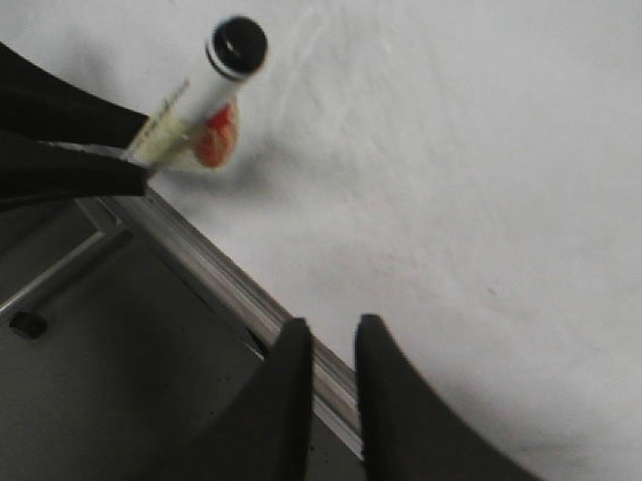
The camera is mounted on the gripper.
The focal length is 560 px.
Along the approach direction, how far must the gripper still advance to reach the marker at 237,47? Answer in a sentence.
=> Counting only the direction the gripper points, the marker at 237,47 is ahead of the jaw tips by 55 millimetres.
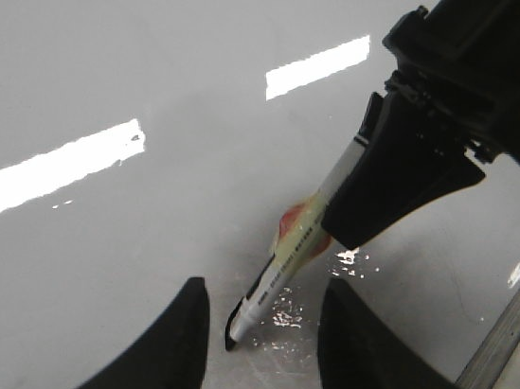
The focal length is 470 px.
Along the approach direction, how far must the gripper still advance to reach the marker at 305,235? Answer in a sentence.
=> Counting only the direction the gripper points, the marker at 305,235 is ahead of the jaw tips by 115 millimetres.
